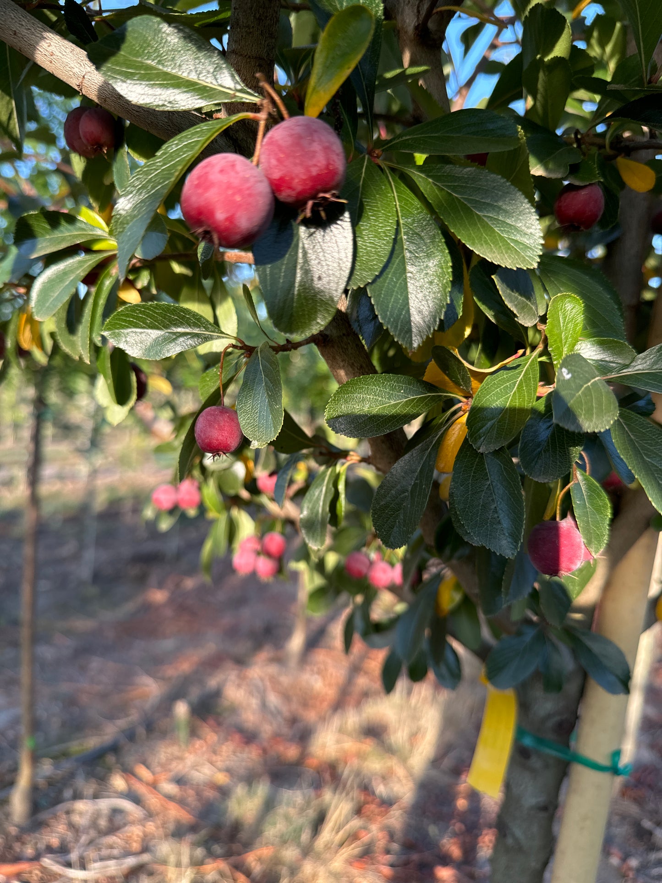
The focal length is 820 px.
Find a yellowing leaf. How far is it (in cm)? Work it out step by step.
Pixel: (451, 444)
Edge pixels: (440, 471), (466, 411)
Apparent size = √((466 − 440)² + (471 − 411)²) = 65 px
Actual size ≈ 1.9 cm
Distance from the camera = focal length × actual size ÷ apparent size = 820 × 1.9 ÷ 65 = 24.0 cm
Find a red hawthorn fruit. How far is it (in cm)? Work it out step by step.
Pixel: (227, 201)
Edge pixels: (200, 162), (254, 241)
Apparent size = √((254 − 200)² + (241 − 162)²) = 96 px
Actual size ≈ 2.0 cm
Distance from the camera = focal length × actual size ÷ apparent size = 820 × 2.0 ÷ 96 = 17.1 cm
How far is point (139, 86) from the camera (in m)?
0.190
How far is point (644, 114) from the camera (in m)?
0.237
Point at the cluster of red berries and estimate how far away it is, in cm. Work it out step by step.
Pixel: (253, 189)
Edge pixels: (186, 222), (340, 141)
Apparent size = √((340 − 186)² + (222 − 141)²) = 174 px
Actual size ≈ 3.7 cm
Distance from the camera = focal length × actual size ÷ apparent size = 820 × 3.7 ÷ 174 = 17.4 cm
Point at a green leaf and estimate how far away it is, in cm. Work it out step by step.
Pixel: (413, 272)
Edge pixels: (411, 348), (413, 194)
Apparent size = √((413 − 411)² + (348 − 194)²) = 154 px
Actual size ≈ 3.7 cm
Distance from the camera = focal length × actual size ÷ apparent size = 820 × 3.7 ÷ 154 = 19.7 cm
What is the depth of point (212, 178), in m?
0.177
